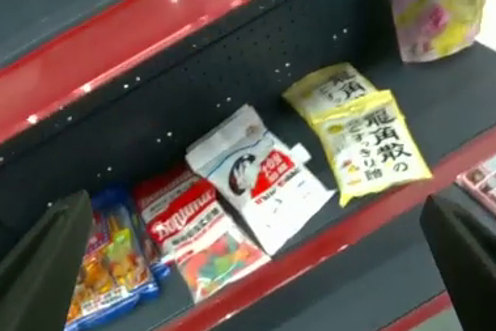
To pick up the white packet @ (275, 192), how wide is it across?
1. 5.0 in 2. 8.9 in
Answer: 1
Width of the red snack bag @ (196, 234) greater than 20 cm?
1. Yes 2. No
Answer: 2
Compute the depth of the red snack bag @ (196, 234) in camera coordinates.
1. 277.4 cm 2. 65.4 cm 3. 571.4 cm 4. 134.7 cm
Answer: 2
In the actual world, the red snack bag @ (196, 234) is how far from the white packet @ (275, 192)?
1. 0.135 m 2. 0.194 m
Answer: 1
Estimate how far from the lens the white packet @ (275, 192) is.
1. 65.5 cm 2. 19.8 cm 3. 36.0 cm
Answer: 1
